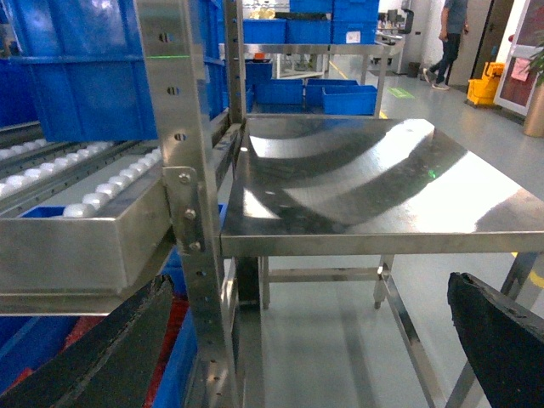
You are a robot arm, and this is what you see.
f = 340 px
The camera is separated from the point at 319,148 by 799mm.
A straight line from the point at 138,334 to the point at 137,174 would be 356mm long.
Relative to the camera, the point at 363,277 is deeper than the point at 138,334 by 1249mm.
